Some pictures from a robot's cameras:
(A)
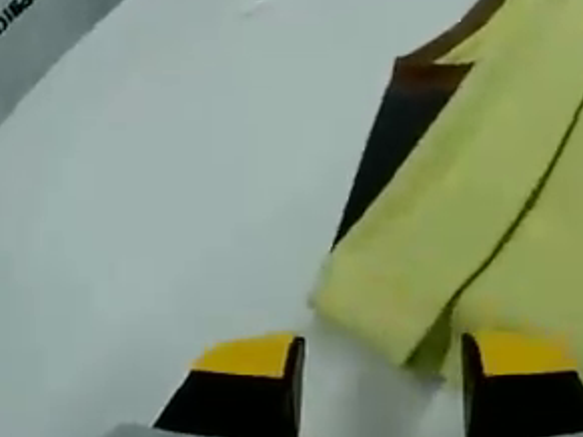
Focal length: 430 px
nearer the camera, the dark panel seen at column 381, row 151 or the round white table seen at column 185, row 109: The dark panel
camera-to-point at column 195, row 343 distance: 0.20 meters
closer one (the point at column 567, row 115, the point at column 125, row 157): The point at column 567, row 115
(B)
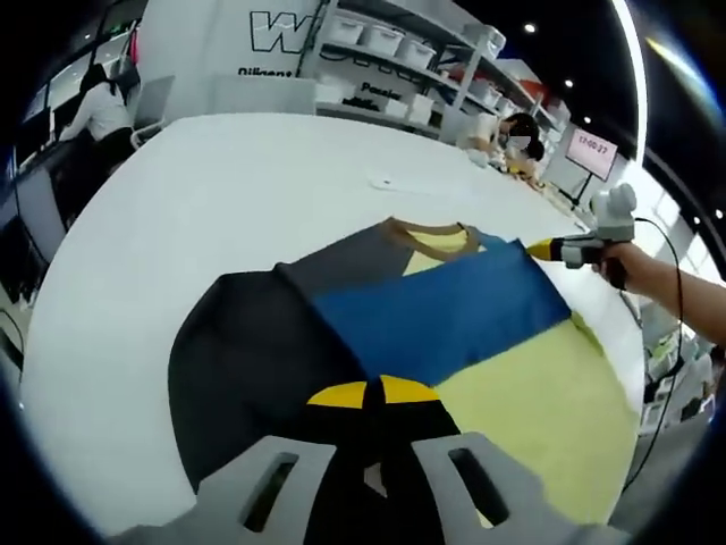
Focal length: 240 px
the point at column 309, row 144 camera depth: 0.42 meters
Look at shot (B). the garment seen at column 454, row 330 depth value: 0.17 meters
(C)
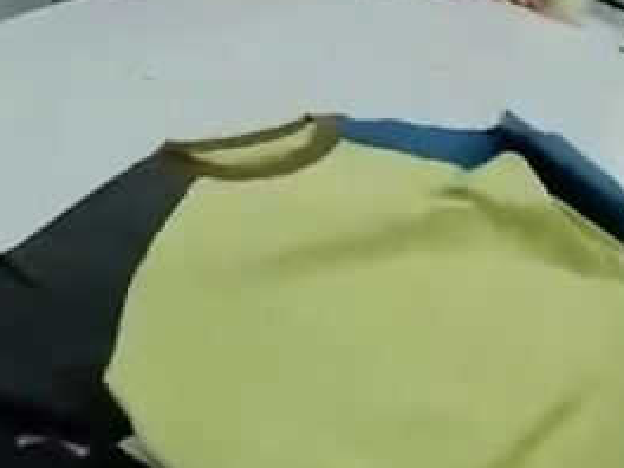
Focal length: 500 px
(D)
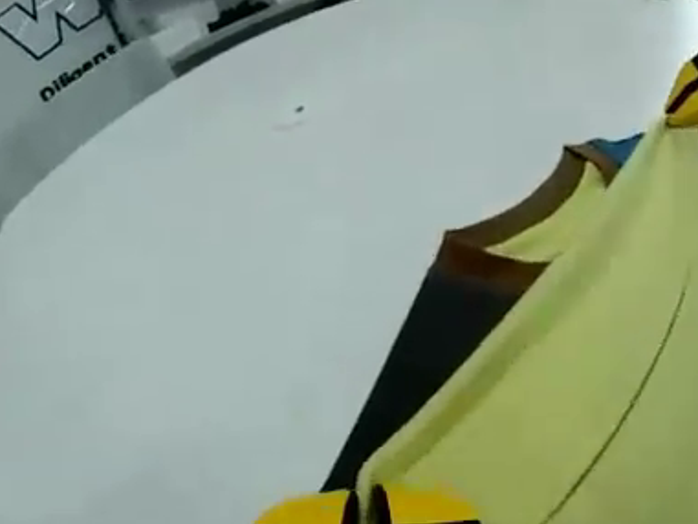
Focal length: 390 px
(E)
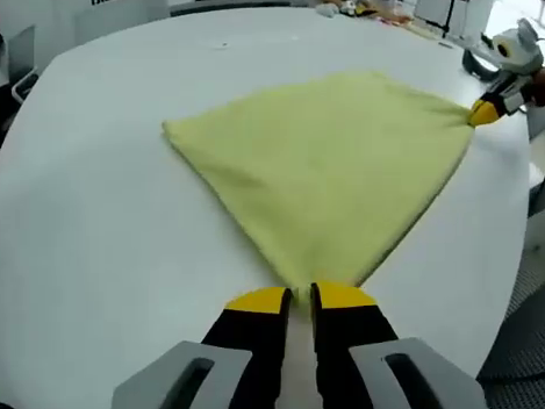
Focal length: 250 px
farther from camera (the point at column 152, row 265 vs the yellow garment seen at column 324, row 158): The yellow garment seen at column 324, row 158
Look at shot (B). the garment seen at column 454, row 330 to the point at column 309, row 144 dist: 0.43 meters
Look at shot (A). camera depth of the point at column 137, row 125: 0.36 meters
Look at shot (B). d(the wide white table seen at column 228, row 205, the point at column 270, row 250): 0.09 meters
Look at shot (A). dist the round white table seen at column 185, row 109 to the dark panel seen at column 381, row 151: 0.19 meters
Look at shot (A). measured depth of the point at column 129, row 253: 0.26 meters
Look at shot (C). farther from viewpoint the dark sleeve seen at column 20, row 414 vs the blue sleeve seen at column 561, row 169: The blue sleeve
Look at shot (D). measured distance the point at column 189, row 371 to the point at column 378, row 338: 0.10 meters
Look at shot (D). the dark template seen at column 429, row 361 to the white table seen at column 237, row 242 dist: 0.15 meters
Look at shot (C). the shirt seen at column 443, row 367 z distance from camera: 0.22 meters
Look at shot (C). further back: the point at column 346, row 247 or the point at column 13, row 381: The point at column 346, row 247
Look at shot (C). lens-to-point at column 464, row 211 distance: 0.31 meters
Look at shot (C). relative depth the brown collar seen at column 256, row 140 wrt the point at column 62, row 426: 0.20 meters
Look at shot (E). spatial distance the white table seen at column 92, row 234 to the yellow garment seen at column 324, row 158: 0.20 meters
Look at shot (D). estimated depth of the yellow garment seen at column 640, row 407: 0.10 meters
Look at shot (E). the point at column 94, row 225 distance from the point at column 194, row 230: 0.09 meters
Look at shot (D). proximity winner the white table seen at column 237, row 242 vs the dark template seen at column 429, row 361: The dark template
